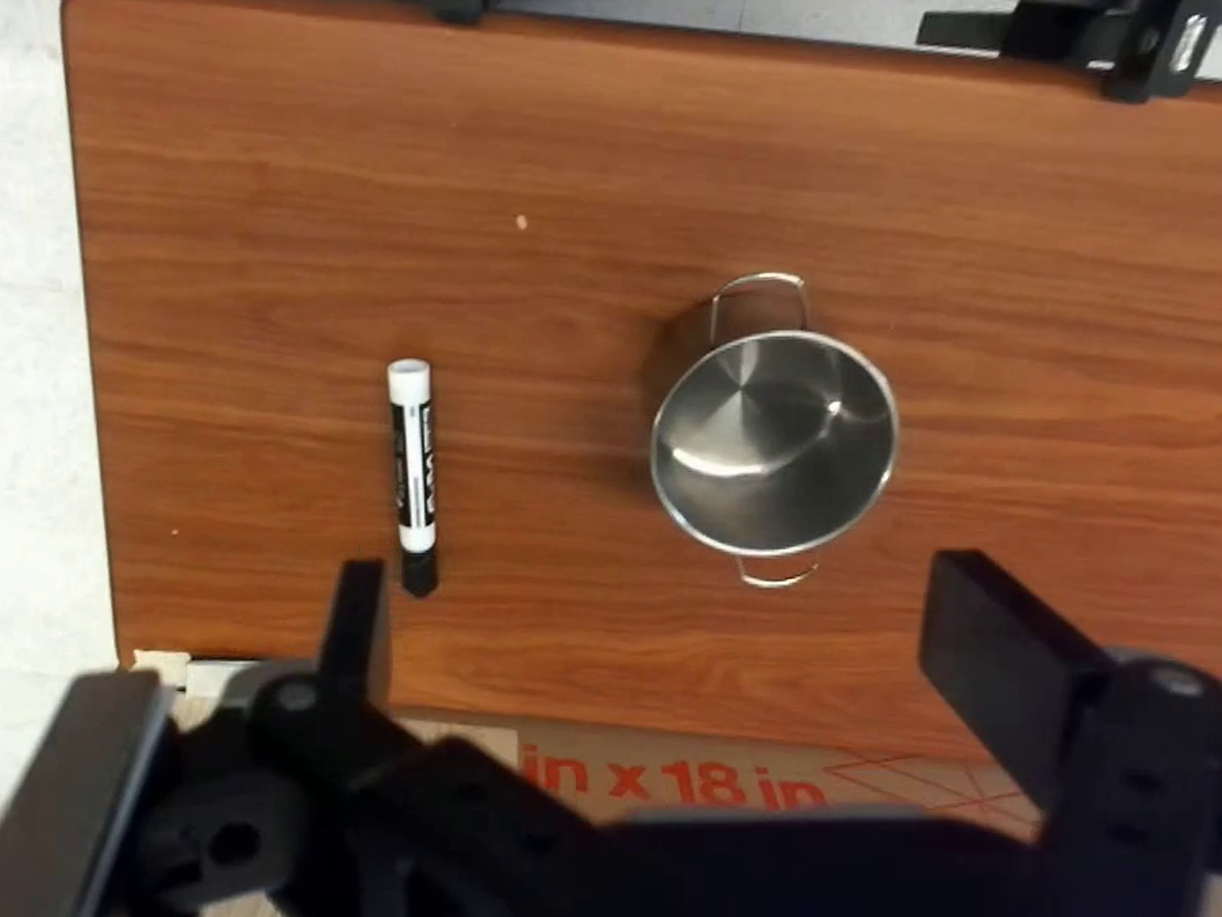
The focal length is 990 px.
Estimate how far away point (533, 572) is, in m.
0.488
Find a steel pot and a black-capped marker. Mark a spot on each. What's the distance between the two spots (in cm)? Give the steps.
Steel pot: pixel (773, 441), depth ≈ 44.0 cm
Black-capped marker: pixel (415, 463), depth ≈ 44.0 cm
Difference across the image ≈ 15.9 cm
Depth difference = 44.0 - 44.0 = 0.0 cm
Distance = √(difference across the image² + depth difference²) = √(15.9² + 0.0²) = 15.9 cm
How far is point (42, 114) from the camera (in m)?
1.077
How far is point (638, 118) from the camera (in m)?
0.389
